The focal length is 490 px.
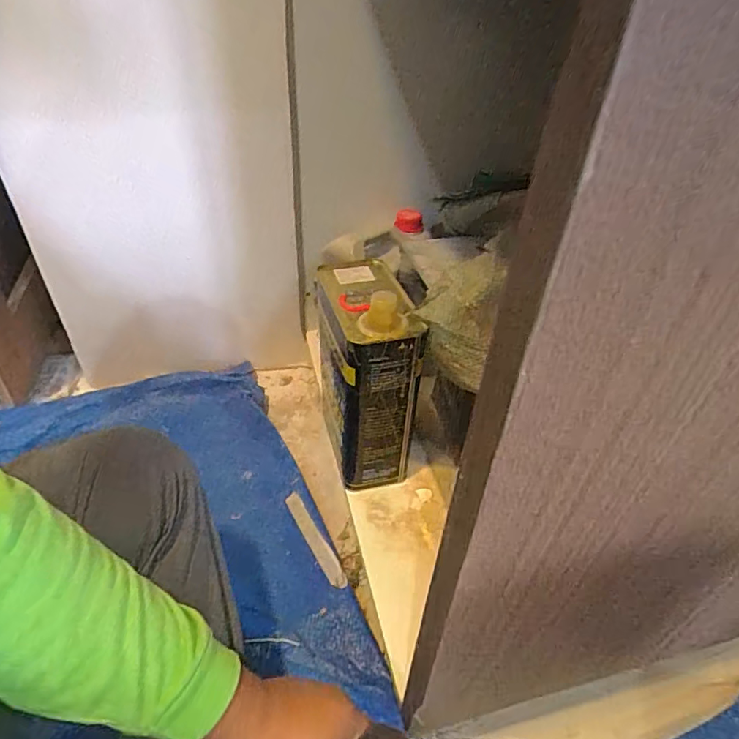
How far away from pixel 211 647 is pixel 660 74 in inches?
15.64

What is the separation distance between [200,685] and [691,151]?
0.383 m

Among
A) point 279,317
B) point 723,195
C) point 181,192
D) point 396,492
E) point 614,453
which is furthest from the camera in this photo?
point 279,317

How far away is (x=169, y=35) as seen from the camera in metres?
0.631

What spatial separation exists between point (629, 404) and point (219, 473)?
2.284 feet

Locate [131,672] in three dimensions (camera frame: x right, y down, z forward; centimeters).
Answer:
(-14.5, 18.5, 30.0)

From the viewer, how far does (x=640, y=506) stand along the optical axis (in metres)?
0.271

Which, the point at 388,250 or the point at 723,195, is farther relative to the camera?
the point at 388,250

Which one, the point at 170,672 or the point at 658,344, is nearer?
the point at 658,344

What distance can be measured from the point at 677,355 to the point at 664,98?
10.4 cm

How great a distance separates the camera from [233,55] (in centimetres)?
63.7

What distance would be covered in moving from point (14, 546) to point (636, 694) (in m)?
0.663

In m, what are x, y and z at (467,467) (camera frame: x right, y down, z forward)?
(0.046, 0.046, 0.233)

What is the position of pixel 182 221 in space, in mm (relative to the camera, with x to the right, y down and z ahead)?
(-322, -255, 847)

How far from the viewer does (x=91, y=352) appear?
3.044ft

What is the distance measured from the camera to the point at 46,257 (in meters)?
0.828

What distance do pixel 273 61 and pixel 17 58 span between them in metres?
0.367

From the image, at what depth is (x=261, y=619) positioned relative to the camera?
618 millimetres

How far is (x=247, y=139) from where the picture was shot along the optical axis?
744mm

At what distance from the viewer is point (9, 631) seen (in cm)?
27.2

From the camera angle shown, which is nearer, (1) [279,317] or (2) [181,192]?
(2) [181,192]

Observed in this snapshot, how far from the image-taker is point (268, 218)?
0.844 metres

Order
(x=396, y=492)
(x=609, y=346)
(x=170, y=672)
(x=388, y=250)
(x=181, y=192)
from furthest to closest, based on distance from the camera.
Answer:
(x=181, y=192) > (x=388, y=250) > (x=396, y=492) > (x=170, y=672) > (x=609, y=346)
